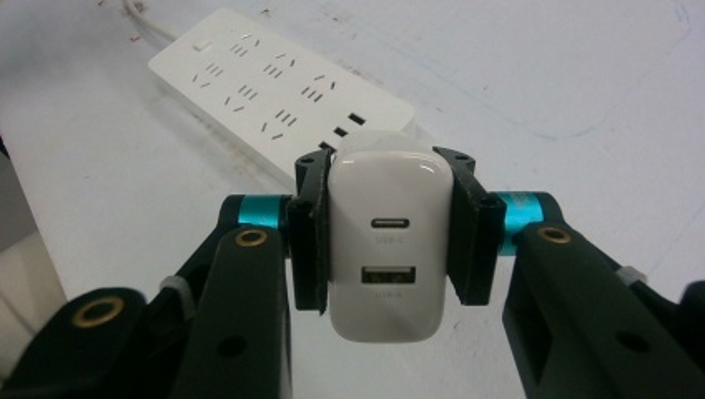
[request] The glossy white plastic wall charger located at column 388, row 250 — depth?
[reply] ~3.9 in
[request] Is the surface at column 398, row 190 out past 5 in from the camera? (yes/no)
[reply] No
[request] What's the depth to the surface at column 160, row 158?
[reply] ~11.0 in
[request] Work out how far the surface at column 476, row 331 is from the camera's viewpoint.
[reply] ~7.4 in
